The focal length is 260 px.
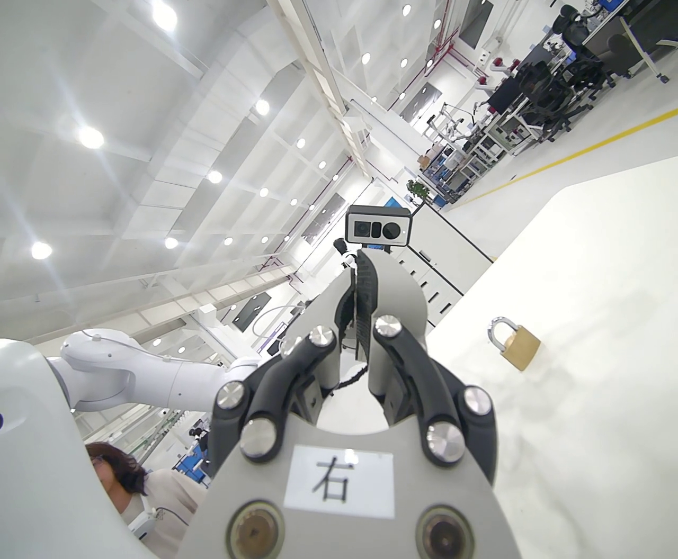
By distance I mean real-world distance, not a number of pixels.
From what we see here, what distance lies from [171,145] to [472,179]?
5.49 m

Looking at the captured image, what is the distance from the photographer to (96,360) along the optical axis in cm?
38.7

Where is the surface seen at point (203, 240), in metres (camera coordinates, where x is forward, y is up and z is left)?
(4.384, 0.527, 2.428)

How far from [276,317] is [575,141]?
18.280 ft

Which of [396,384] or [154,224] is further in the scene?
[154,224]

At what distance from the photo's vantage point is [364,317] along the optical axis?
0.363ft

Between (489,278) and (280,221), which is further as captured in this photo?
(280,221)

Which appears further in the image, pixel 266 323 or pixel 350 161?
pixel 350 161

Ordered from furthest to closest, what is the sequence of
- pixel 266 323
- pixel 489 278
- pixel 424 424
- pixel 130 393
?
1. pixel 266 323
2. pixel 489 278
3. pixel 130 393
4. pixel 424 424

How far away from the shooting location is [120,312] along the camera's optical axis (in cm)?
383.0

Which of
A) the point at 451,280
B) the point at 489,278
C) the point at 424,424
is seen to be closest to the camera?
the point at 424,424

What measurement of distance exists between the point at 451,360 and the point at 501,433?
186mm

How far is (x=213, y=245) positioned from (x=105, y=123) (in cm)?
261.6

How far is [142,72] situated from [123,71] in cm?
17.2

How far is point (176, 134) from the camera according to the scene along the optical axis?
287.2 cm

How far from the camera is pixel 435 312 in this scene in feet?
6.43

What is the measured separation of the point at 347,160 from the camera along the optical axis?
6.27m

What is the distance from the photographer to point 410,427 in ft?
0.21

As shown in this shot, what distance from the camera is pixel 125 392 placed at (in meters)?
0.42

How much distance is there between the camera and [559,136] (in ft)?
10.88

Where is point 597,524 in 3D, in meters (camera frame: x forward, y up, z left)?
(0.138, -0.164, -0.164)

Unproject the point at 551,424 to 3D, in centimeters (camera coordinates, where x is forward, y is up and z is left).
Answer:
(21.9, -14.0, -19.0)

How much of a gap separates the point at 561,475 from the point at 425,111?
705.2 cm
